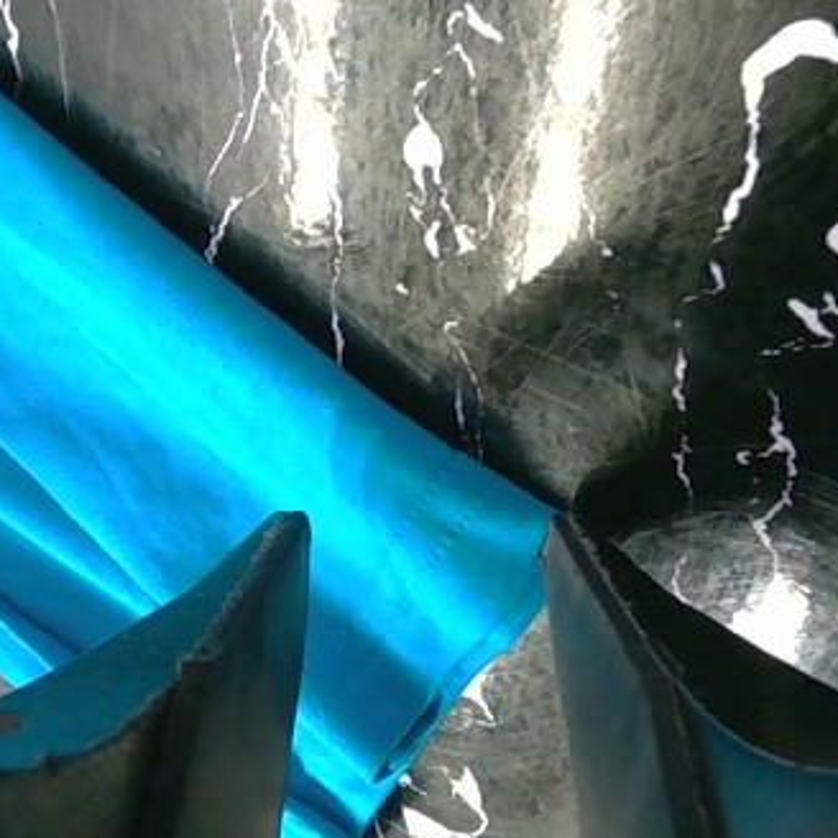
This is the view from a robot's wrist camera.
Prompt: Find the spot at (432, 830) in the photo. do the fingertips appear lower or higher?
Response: Higher

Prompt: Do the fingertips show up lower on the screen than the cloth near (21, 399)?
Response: Yes

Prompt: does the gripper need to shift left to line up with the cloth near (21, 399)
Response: Yes

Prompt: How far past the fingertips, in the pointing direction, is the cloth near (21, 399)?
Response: 5 centimeters

